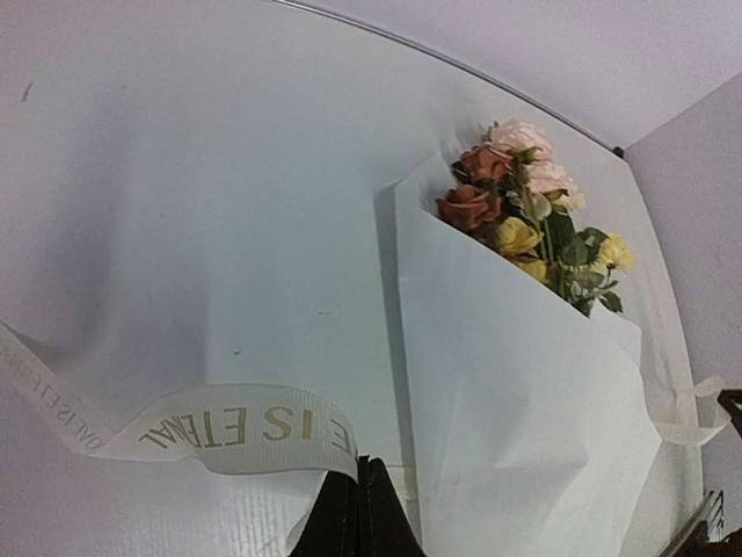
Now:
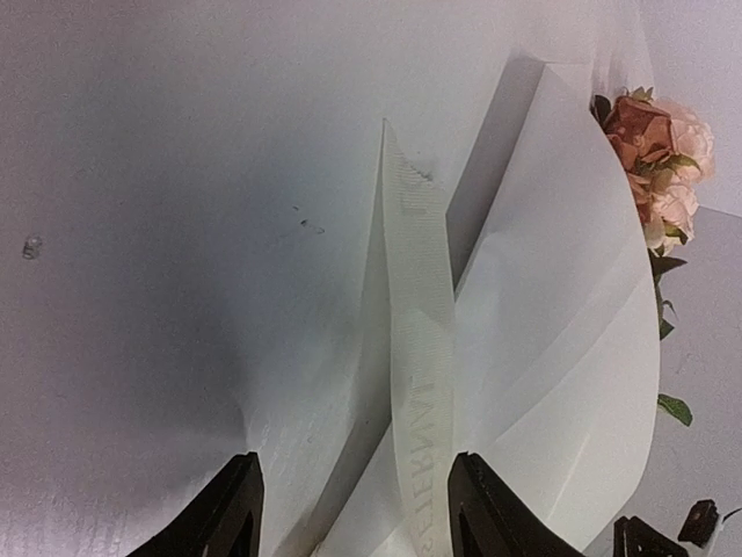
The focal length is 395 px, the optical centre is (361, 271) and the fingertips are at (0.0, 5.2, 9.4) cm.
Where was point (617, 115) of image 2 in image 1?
[466, 167]
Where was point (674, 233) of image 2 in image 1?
[559, 194]
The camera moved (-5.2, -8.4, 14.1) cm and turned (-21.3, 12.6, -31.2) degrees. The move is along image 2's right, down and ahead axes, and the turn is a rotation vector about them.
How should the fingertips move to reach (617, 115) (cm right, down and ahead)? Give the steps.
Match in image 1: (466, 167)
Lens distortion: too large to triangulate
Depth by eye ≈ 18.8 cm
Right of the camera ≈ 15.2 cm
Down from the camera ≈ -9.2 cm
From the fingertips = (right, down, depth) - fingertips = (15.2, -9.2, 18.8) - (0.0, 5.2, 9.4) = (15.2, -14.4, 9.4) cm
Between the fingers? no
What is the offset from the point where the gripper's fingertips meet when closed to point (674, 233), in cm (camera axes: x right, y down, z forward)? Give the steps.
Match in image 1: (559, 194)
Lens distortion: too large to triangulate
Depth by eye ≈ 21.7 cm
Right of the camera ≈ 22.0 cm
Down from the camera ≈ -2.6 cm
From the fingertips = (right, down, depth) - fingertips = (22.0, -2.6, 21.7) - (0.0, 5.2, 9.4) = (22.0, -7.8, 12.3) cm
Between the fingers? no
